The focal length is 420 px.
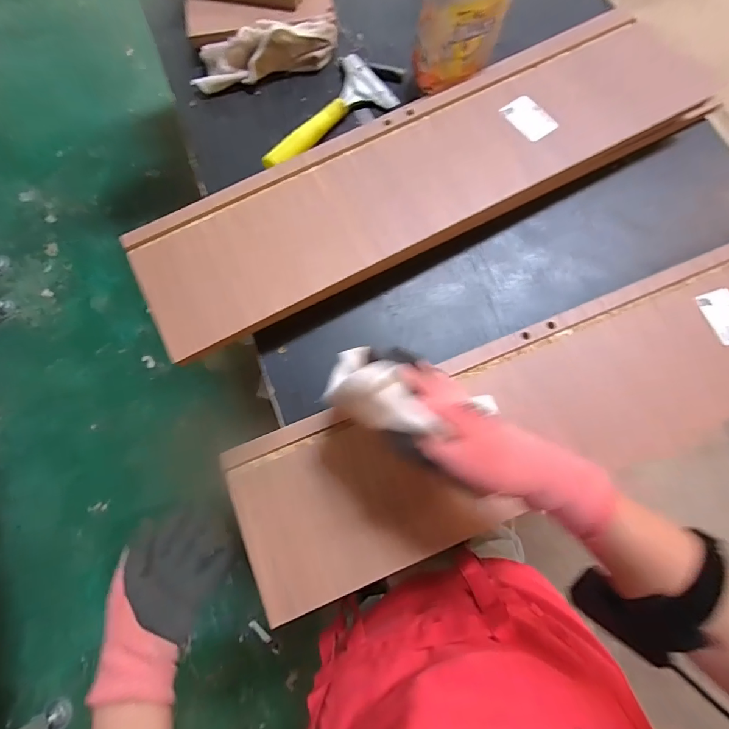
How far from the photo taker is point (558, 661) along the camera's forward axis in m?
0.403

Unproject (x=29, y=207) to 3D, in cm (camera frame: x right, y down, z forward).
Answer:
(-122.4, -57.4, 148.1)

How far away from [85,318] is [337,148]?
124.7 cm

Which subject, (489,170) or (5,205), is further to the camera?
(5,205)

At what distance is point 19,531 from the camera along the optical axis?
1.108m

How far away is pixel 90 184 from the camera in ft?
5.002

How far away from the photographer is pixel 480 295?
0.500 metres

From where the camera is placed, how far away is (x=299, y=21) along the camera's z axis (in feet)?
1.863

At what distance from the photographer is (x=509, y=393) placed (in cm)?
45.0

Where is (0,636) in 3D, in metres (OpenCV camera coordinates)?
(-0.908, 0.677, 1.055)

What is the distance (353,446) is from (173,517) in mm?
1041

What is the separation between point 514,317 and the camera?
19.33 inches

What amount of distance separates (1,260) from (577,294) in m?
1.765

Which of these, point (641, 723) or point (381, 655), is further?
point (381, 655)

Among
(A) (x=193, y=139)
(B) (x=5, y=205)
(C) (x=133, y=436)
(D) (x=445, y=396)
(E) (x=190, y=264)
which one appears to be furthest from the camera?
(B) (x=5, y=205)

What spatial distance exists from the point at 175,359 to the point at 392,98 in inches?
18.24

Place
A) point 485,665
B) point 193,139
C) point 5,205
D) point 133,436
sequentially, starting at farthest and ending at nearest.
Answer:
point 5,205, point 133,436, point 193,139, point 485,665

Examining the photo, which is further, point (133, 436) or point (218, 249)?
point (133, 436)

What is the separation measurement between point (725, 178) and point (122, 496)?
4.914ft

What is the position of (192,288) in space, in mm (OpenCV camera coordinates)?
(-184, -82, 440)

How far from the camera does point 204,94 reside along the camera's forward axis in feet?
1.907

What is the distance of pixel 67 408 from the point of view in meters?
1.221

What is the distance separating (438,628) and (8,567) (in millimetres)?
1200
